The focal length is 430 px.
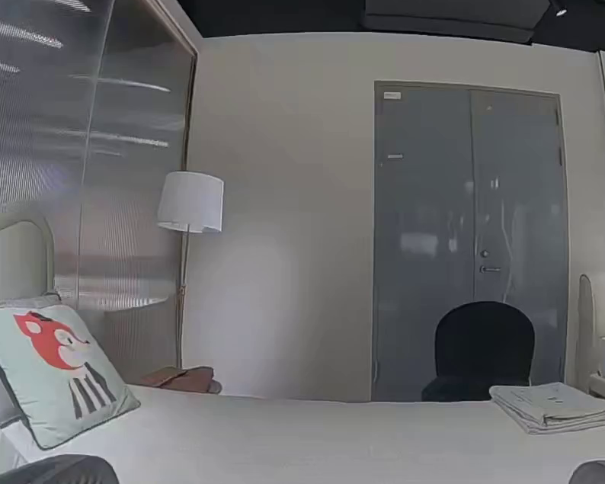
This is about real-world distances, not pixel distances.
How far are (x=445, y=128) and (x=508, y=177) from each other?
0.589 meters

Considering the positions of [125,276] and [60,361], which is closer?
[60,361]

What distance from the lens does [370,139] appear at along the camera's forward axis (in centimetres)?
303.9

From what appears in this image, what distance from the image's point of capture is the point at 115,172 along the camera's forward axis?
7.303ft

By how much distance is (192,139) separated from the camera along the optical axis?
126.56 inches

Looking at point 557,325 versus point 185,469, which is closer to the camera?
point 185,469

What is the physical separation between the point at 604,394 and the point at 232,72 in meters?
3.591

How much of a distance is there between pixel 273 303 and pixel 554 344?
6.867 ft

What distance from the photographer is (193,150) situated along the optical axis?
10.510 feet

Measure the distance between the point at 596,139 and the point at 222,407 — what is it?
3258 mm

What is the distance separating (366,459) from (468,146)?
102.88 inches

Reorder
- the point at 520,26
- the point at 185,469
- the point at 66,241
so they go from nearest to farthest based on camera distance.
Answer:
the point at 185,469, the point at 66,241, the point at 520,26

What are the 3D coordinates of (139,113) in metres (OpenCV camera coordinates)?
(-1.001, -0.784, 2.474)

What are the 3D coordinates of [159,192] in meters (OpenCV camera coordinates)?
(-0.945, -0.329, 2.765)

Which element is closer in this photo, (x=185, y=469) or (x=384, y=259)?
(x=185, y=469)

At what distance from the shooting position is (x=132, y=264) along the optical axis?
2418 millimetres

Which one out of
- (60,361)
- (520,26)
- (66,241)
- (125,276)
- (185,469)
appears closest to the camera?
(185,469)

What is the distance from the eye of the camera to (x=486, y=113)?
9.687 feet

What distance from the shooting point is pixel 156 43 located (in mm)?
2616

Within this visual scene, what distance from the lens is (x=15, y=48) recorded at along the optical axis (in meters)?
1.368

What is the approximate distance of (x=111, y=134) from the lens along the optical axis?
7.130 ft

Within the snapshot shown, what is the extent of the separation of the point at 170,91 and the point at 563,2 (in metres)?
2.674

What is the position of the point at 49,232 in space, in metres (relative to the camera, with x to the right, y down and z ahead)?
(-1.036, -0.049, 1.595)
